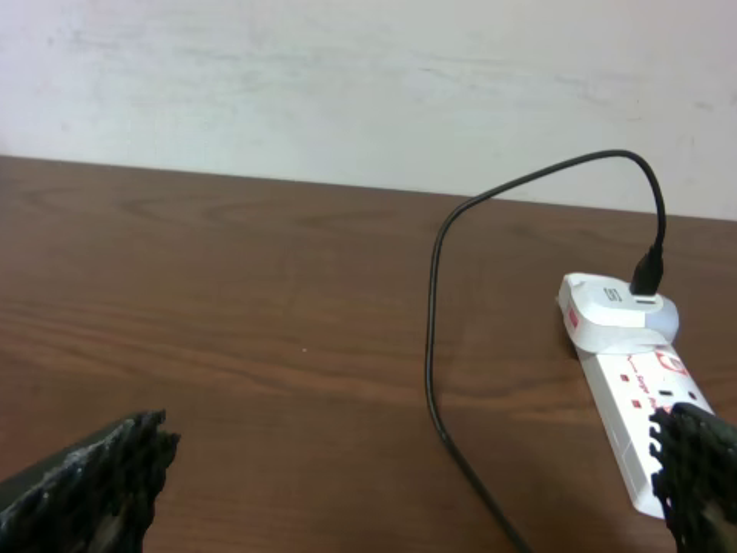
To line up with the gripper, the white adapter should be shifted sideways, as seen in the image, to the left.
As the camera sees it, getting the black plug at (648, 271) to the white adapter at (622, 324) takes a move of 25 mm left, 35 mm down and 15 mm back.
